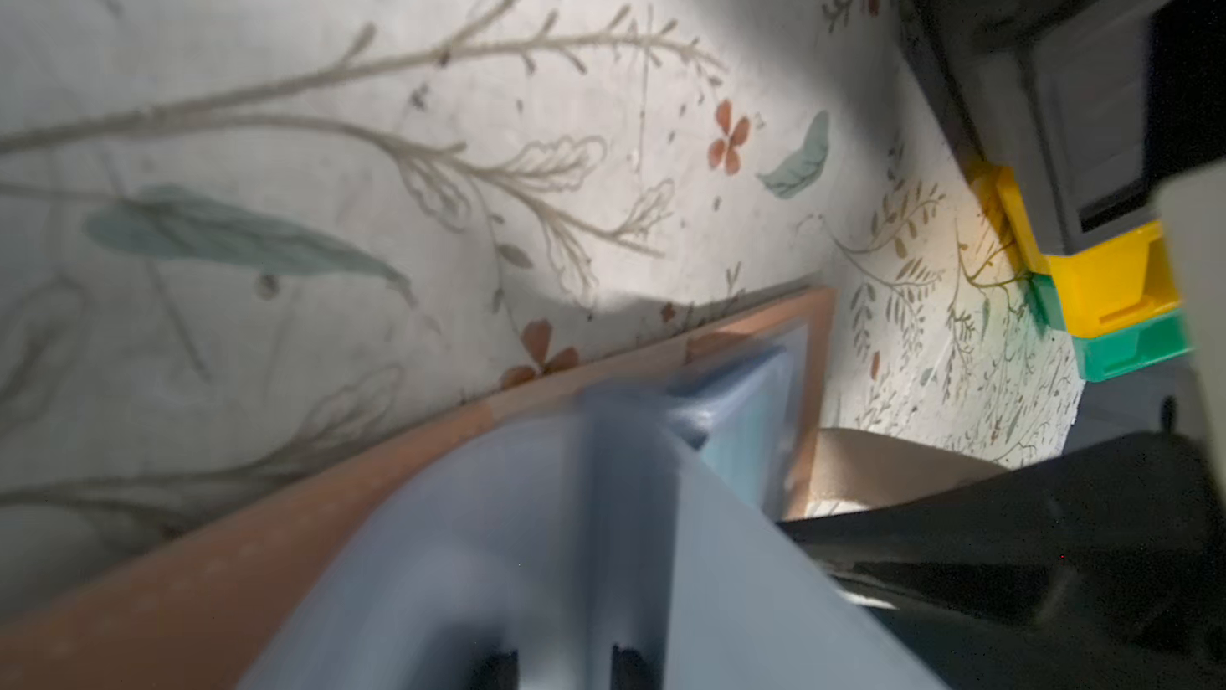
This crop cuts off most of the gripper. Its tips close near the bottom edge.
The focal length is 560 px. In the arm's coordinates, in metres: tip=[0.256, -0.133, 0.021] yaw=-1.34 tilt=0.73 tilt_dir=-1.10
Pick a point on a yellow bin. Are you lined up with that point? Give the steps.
Yellow bin: pixel (1114, 283)
Going straight down, the gripper lands at: (548, 670)
Error right in the image ≈ 0.253 m
Error up in the image ≈ 0.037 m
Image right, in the arm's axes = (cos(yaw), sin(yaw)) = (cos(-1.34), sin(-1.34)) = (0.229, -0.973)
Image up, in the arm's axes = (-sin(yaw), cos(yaw)) = (0.973, 0.229)
Move = error right × image right + error up × image up = 0.253 × (0.229, -0.973) + 0.037 × (0.973, 0.229) = (0.094, -0.238) m
New position = tip + move = (0.256, -0.133) + (0.094, -0.238) = (0.350, -0.371) m
Distance to move = √(0.094² + (-0.238)²) = 0.256 m
Lined up (within 0.02 m)? 0.256 ≥ 0.02, so no
